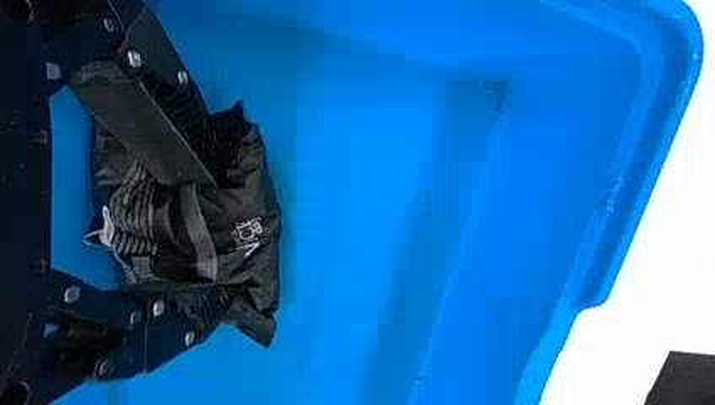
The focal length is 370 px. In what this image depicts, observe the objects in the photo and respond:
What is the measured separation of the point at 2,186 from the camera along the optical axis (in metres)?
0.08

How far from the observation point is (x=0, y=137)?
0.08m

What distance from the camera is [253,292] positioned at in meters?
0.18

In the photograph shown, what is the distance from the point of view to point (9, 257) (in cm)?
8.5

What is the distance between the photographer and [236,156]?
16.8 cm
